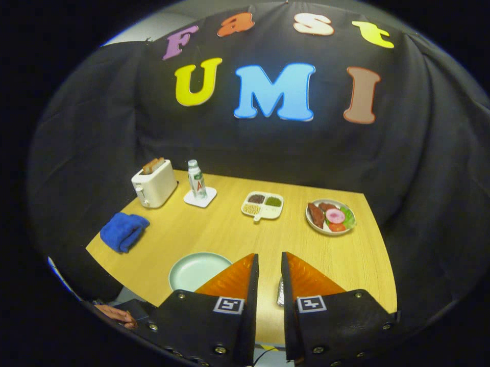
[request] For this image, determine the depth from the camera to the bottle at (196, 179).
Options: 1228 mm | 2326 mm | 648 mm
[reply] 648 mm
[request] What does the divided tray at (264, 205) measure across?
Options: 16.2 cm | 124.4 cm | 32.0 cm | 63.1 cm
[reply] 16.2 cm
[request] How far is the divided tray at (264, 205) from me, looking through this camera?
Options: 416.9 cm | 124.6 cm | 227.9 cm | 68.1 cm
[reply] 68.1 cm
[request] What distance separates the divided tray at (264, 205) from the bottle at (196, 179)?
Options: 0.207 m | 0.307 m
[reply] 0.307 m
